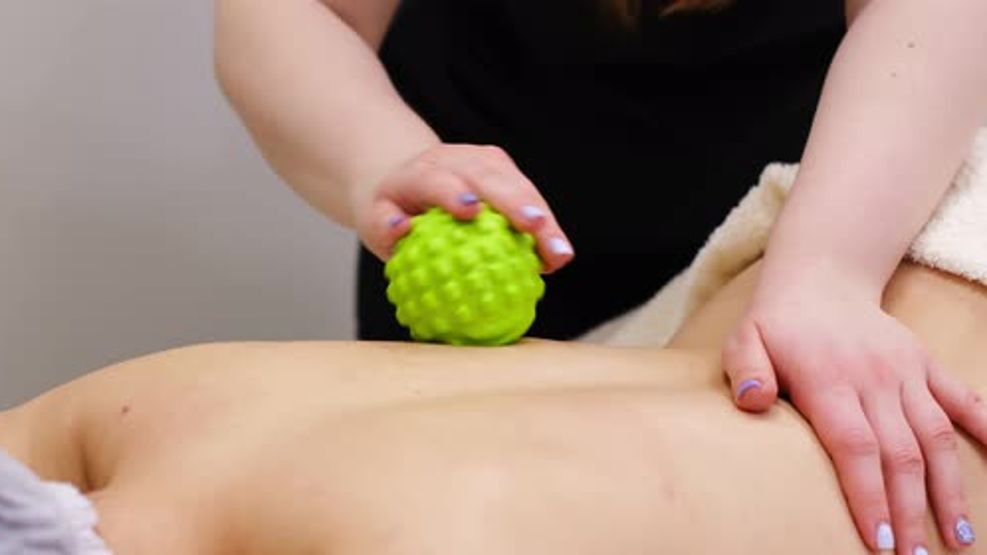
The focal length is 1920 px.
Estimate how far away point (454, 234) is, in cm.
90.4
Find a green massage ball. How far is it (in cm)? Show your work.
Location: (464, 280)
Edge pixels: (387, 270), (544, 290)
Apparent size = sqrt((544 - 387)**2 + (290 - 270)**2) = 158 px
Physical size ~ 7.4 cm
Depth = focal length * physical size / apparent size = 1920 * 7.4 / 158 = 89.9 cm
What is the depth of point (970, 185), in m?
1.00
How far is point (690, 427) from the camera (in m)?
0.84
